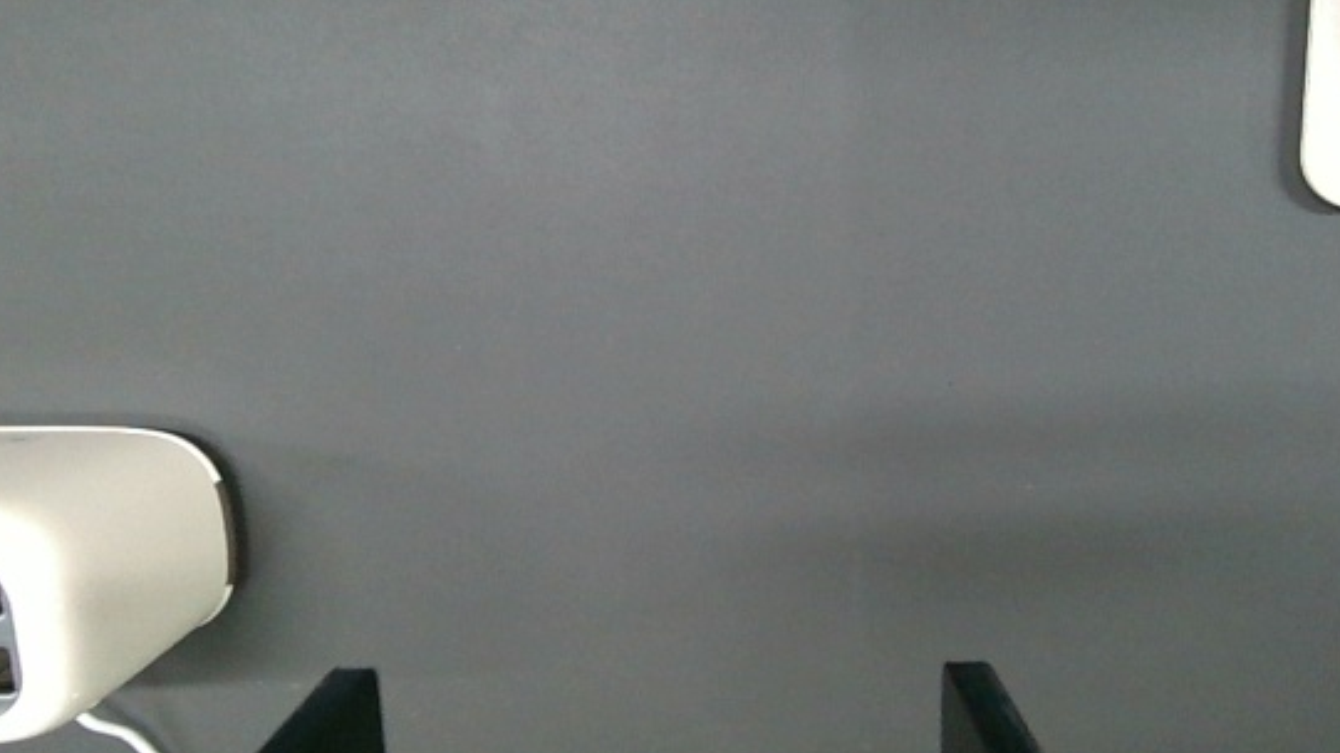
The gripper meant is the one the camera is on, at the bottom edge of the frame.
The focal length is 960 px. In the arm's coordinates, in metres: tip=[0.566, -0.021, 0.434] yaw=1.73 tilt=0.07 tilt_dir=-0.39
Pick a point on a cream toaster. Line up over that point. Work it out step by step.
Cream toaster: pixel (75, 551)
Where the gripper would land: (735, 360)
Error right in the image ≈ -0.328 m
Error up in the image ≈ -0.069 m
Image right, in the arm's axes = (cos(yaw), sin(yaw)) = (cos(1.73), sin(1.73)) = (-0.159, 0.987)
Image up, in the arm's axes = (-sin(yaw), cos(yaw)) = (-0.987, -0.159)
Move = error right * image right + error up * image up = -0.328 * (-0.159, 0.987) + (-0.069) * (-0.987, -0.159) = (0.120, -0.313) m
Goal = tip + move = (0.566, -0.021) + (0.120, -0.313) = (0.686, -0.334) m
Distance to move = sqrt(0.120^2 + (-0.313)^2) = 0.335 m
Lined up already (within 0.02 m)? 0.335 >= 0.02, so no
